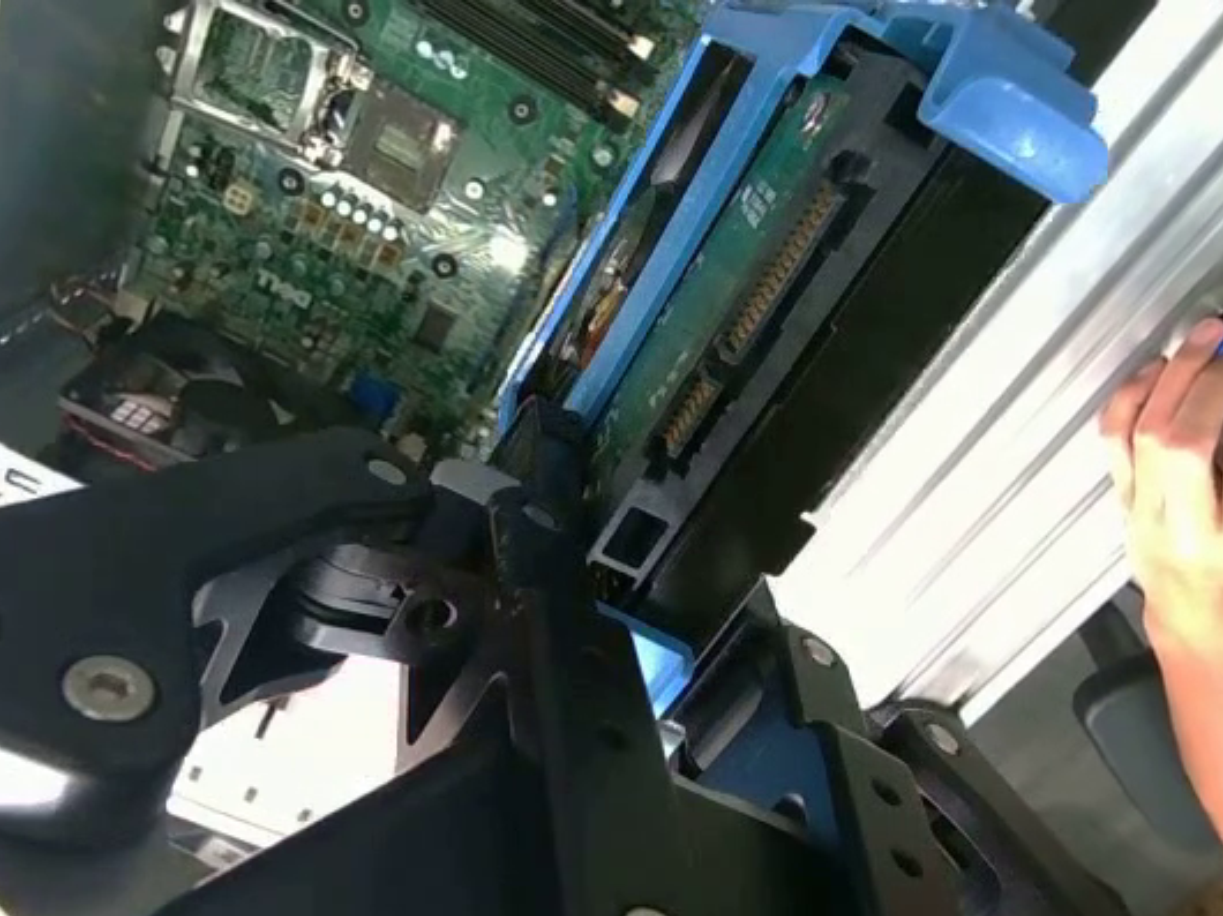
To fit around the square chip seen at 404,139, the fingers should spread 4.1 cm.
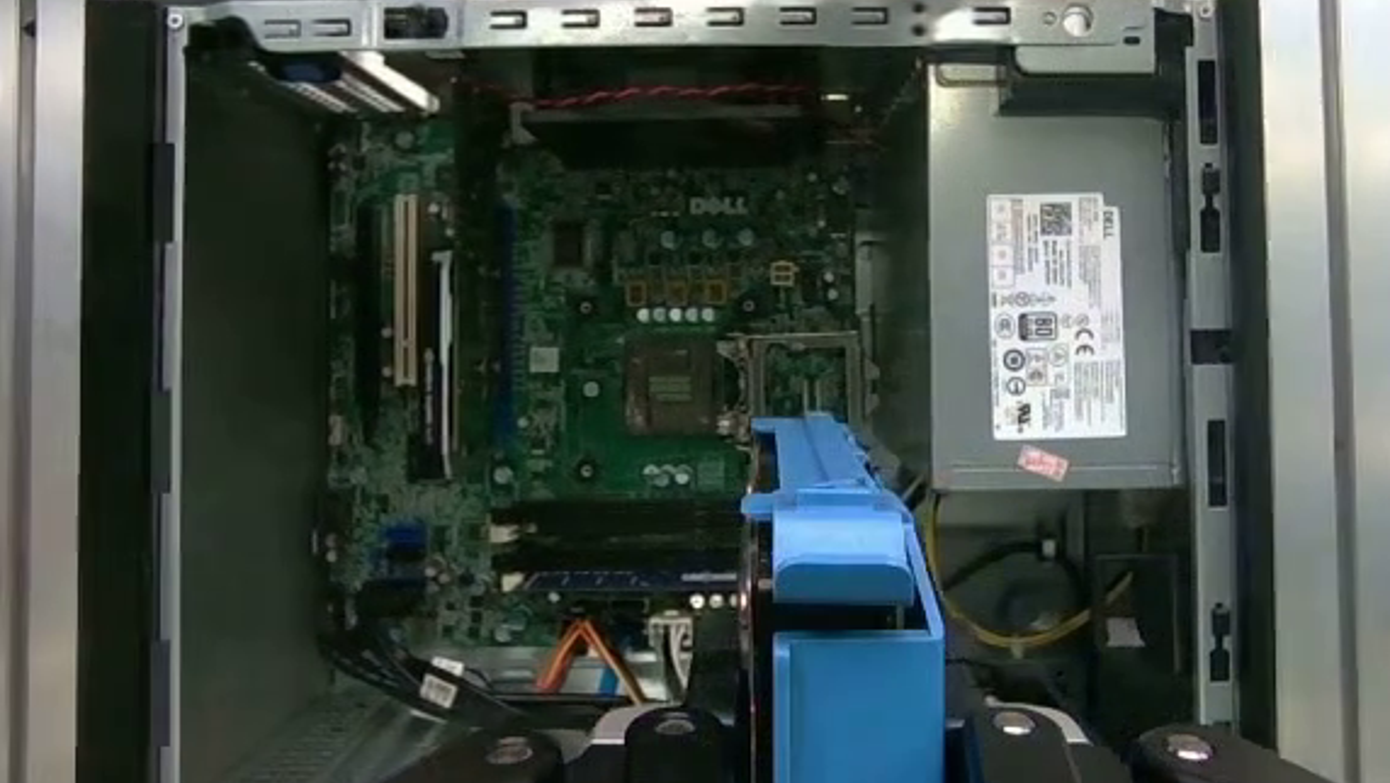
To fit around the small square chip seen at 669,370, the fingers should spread 4.1 cm.
